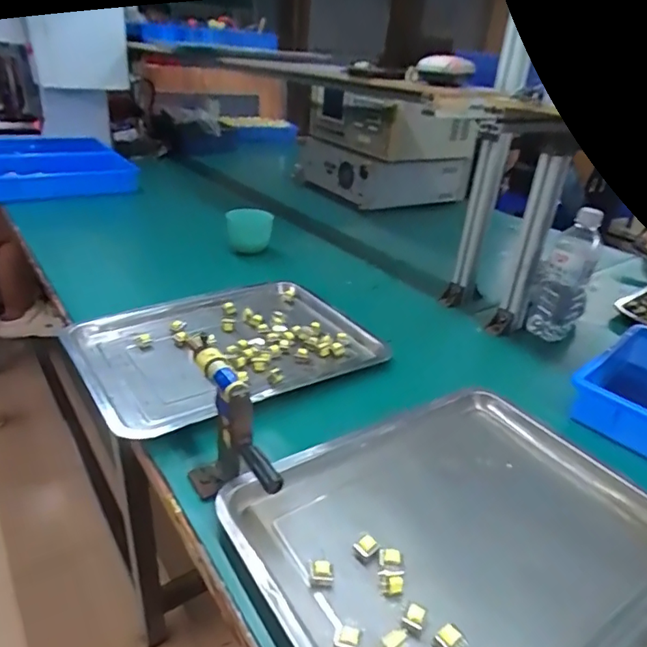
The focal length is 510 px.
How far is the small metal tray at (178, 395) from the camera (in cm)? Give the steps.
Edges: (95, 404), (373, 335)
Physical span ≈ 40.9 cm
Apparent span = √((373 - 95)² + (404 - 335)²) = 286 px
Depth = focal length × physical span / apparent span = 510 × 40.9 / 286 = 72.9 cm
